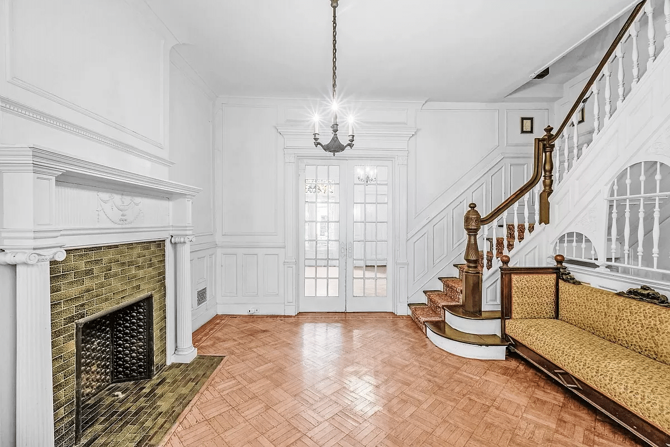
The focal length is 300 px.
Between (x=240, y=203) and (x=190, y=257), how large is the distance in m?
1.17

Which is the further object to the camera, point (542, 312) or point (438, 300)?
point (438, 300)

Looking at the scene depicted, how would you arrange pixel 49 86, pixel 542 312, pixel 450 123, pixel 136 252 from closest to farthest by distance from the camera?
pixel 49 86 → pixel 136 252 → pixel 542 312 → pixel 450 123

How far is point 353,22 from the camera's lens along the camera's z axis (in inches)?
112

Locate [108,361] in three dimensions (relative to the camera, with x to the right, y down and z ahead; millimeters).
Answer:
(-1951, 1188, 2619)

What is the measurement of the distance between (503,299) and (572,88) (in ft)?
11.6

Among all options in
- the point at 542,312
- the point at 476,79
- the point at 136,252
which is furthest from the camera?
the point at 476,79

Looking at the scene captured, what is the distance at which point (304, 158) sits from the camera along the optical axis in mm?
4793

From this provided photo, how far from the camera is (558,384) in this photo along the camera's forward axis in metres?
2.72

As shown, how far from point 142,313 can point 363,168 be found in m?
3.47

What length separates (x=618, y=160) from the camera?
2.85 metres

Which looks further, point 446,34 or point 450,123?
point 450,123

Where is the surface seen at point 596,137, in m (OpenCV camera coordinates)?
(2.64, -0.86, 3.07)

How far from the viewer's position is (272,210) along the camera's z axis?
4.72m

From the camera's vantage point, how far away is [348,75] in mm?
3920

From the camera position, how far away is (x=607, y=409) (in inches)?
83.1

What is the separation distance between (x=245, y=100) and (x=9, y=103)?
3.32 metres

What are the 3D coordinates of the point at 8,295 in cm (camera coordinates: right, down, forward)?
(-168, 37, 157)

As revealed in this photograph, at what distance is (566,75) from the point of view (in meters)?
4.37

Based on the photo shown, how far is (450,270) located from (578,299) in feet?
6.61

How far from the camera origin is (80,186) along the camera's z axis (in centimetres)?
196

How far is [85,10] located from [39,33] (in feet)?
1.57

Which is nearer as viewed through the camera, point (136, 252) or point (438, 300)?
point (136, 252)
